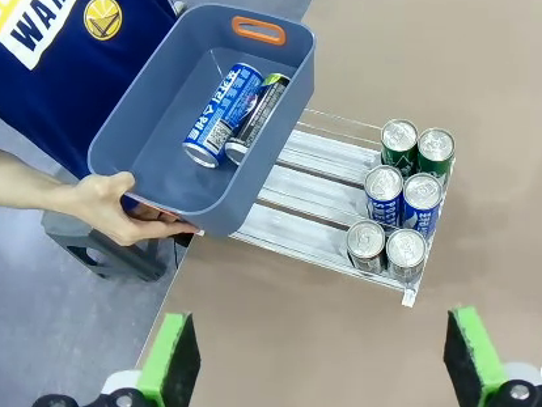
Which one's further back, the dispenser at pixel (295, 176) or point (206, 138)? dispenser at pixel (295, 176)
Which is at a greater distance from the camera, point (449, 278) or point (252, 71)? point (449, 278)
Measure how much further back point (4, 365) is relative to point (114, 83). In inches, please. 44.2
What's the depth of point (242, 399) in this frame in inches? 26.9
i need the depth for point (216, 364)
In inches, please. 28.0
What is the true 3D distance from point (114, 83) to the dispenser at pixel (295, 176) in inches? 13.0
